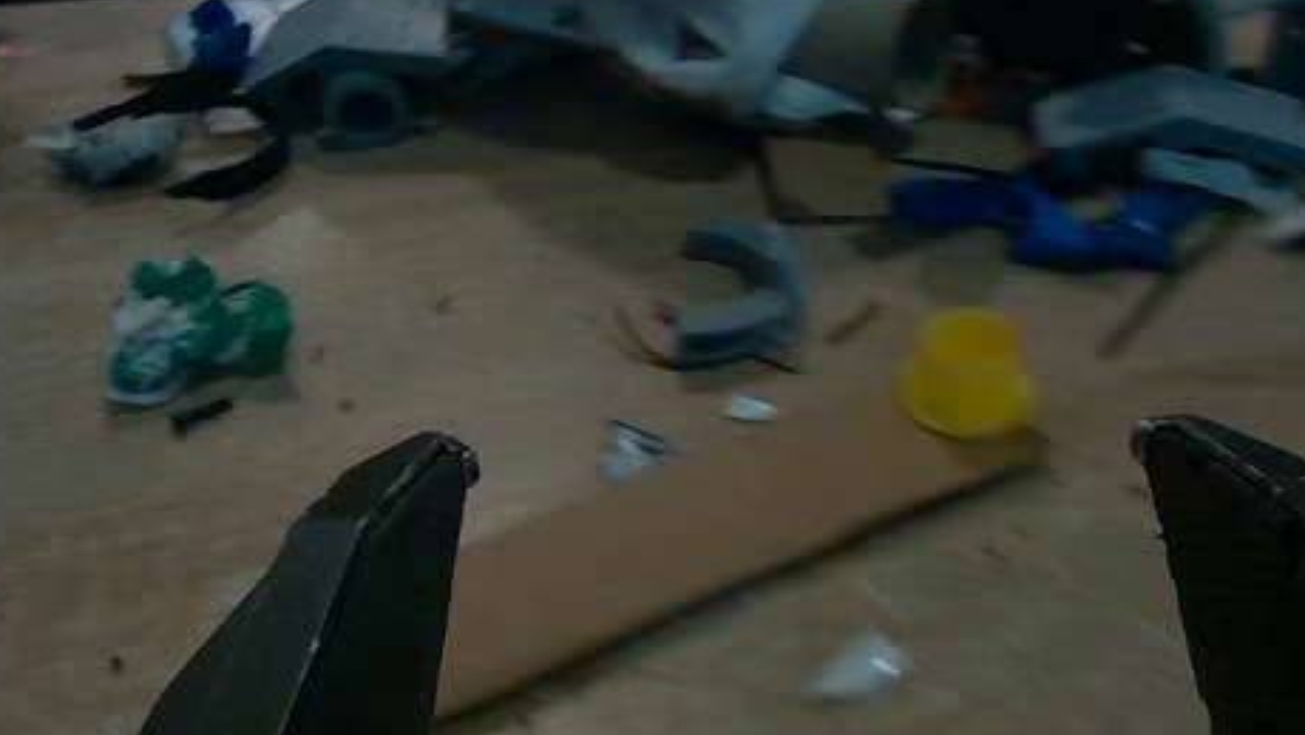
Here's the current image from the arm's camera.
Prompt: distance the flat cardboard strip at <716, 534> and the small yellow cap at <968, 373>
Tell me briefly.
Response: They're about 8.0 cm apart.

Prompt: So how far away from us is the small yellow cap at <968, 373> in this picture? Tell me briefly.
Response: Close to 28.3 cm.

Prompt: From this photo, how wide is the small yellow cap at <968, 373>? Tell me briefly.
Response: 3.2 cm wide.

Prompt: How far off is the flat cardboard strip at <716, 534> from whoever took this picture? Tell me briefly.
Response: It's about 24.3 cm away.

